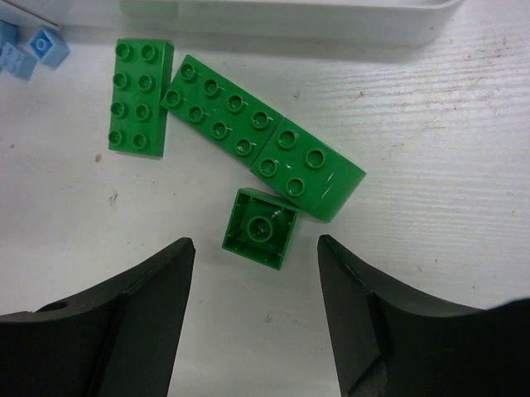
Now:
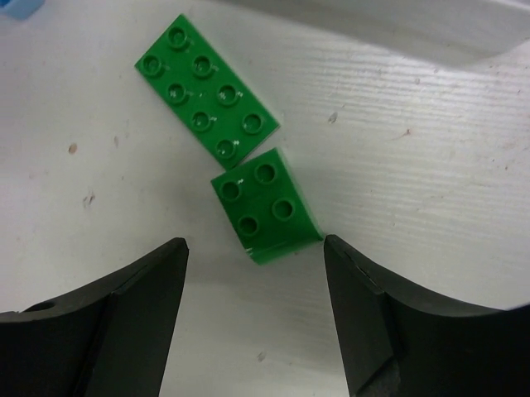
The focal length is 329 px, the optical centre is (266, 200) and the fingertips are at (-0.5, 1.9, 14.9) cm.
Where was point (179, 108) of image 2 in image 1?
[200, 126]
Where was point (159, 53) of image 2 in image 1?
[176, 88]
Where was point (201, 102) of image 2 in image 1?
[216, 116]
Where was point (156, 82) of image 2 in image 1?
[179, 110]
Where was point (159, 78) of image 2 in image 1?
[180, 107]
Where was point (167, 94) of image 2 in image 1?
[189, 117]
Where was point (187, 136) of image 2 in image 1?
[209, 145]
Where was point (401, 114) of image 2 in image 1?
[353, 80]
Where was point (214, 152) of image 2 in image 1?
[234, 152]
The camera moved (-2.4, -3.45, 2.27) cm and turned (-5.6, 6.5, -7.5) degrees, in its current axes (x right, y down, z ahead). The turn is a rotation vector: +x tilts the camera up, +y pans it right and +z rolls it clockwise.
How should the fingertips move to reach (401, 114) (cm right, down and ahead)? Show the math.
Same point in image 1: (353, 80)
Lens distortion: small
With the camera's turn undone = (353, 80) rotated by (5.6, -6.5, 7.5) degrees = (334, 56)
Parallax in x = 334 - 401 = -67 px
Pixels from centre = 334 - 266 = 68 px
Depth = (focal length × move right - pixels from centre × move ahead) / parallax = (329 × (-2.4) - 68 × 2.27) / (-67) = (-789.6 - 154.36) / (-67) = -943.96 / (-67) = 14.1 cm
Right of the camera = (x - centre x) × depth / focal length = (401 - 266) × 14.1 / 329 = 5.8 cm
Down from the camera = (y - centre y) × depth / focal length = (114 - 200) × 14.1 / 329 = -3.7 cm
From the fingertips = (right, down, depth) - fingertips = (5.8, -3.7, 14.1) - (-0.5, 1.9, 14.9) = (6.3, -5.6, -0.8) cm
Is that point where the fingertips would close? no
